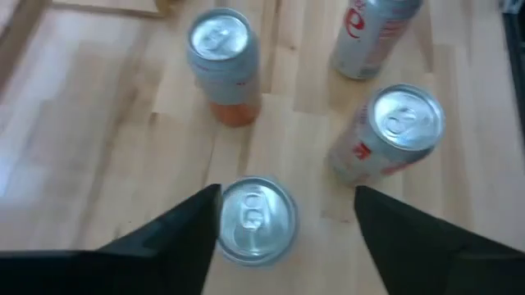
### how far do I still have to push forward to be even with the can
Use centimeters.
roughly 5.1 cm

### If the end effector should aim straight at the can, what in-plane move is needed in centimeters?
2.0 cm left, then 4.7 cm down

